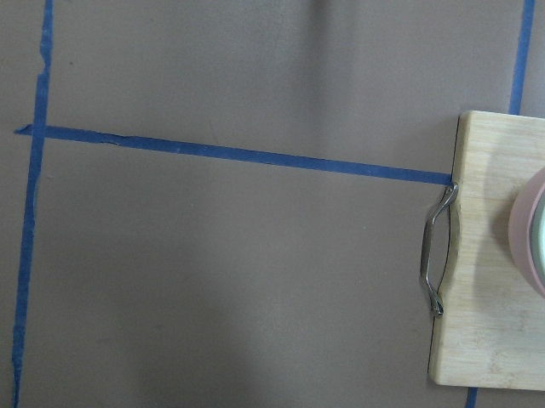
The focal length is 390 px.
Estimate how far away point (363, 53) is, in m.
0.34
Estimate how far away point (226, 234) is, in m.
0.34
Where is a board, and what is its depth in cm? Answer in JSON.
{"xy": [489, 335], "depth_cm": 34.2}
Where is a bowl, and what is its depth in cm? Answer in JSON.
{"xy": [524, 206], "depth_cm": 29.3}
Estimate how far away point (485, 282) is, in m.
0.34
